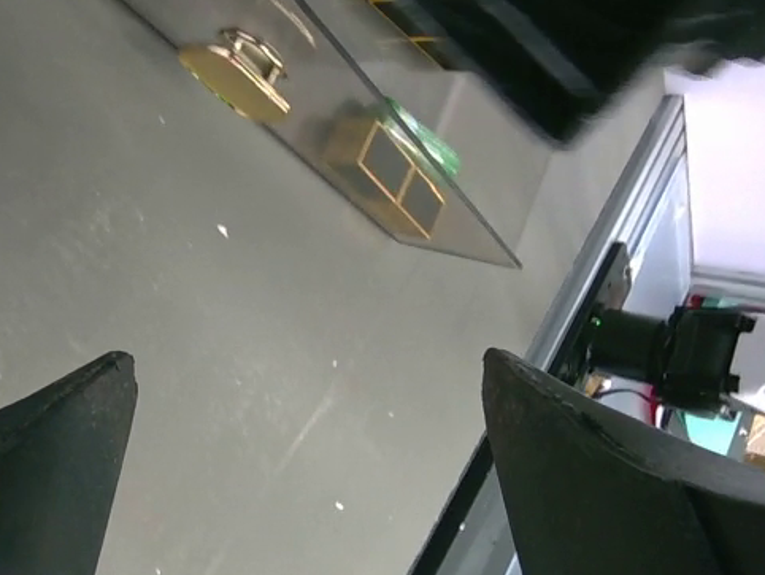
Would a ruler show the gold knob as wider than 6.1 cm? no
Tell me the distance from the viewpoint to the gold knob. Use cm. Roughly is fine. about 19 cm
